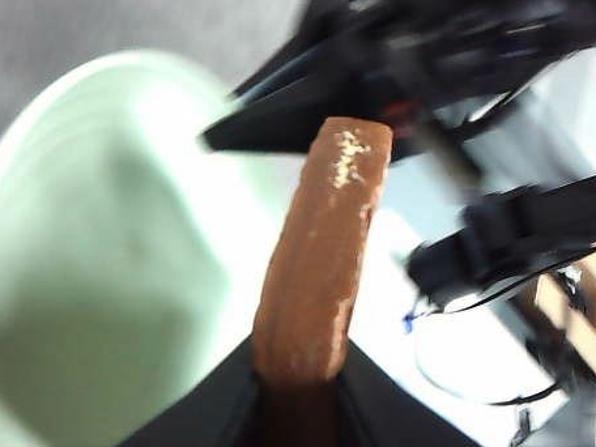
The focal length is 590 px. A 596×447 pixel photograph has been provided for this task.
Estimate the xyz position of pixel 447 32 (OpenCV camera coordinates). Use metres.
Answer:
(0.066, -0.084, 0.261)

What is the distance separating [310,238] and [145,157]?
0.211 metres

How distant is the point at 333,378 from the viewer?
0.101m

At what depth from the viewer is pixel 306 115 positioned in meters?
0.267

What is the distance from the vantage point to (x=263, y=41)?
58.8 centimetres

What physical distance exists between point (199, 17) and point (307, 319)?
49.7cm

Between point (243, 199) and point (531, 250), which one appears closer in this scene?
point (243, 199)

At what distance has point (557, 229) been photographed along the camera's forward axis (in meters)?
0.458

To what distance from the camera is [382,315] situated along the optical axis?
53.4 centimetres

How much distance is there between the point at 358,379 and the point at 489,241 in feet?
1.406

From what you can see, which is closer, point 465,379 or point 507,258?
point 507,258

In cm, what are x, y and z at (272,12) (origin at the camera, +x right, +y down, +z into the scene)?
(-2.7, -22.1, 61.9)

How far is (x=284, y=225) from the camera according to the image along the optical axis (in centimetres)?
10.5

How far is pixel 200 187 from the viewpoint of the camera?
287 mm

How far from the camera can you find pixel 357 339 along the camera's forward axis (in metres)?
0.502

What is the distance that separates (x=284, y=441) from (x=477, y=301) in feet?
1.792

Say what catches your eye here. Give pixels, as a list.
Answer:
- plate [92, 284]

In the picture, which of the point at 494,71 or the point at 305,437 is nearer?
the point at 305,437
